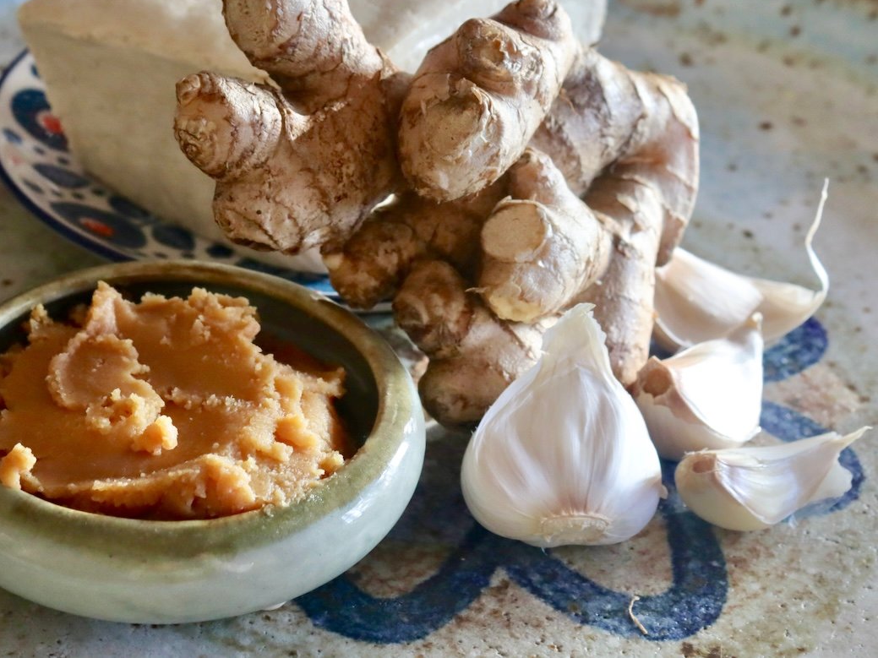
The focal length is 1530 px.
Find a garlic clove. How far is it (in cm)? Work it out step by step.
Position in the image: (564, 448)
Edge pixels: (550, 546), (583, 304)
Apparent span = √((583 - 550)² + (546 - 304)²) = 244 px
True span ≈ 4.5 cm
Distance = focal length × true span / apparent span = 1530 × 4.5 / 244 = 28.2 cm
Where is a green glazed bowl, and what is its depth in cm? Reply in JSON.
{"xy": [168, 550], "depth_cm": 24.4}
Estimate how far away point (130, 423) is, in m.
0.26
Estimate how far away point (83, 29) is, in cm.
35.0
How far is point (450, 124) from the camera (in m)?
0.27
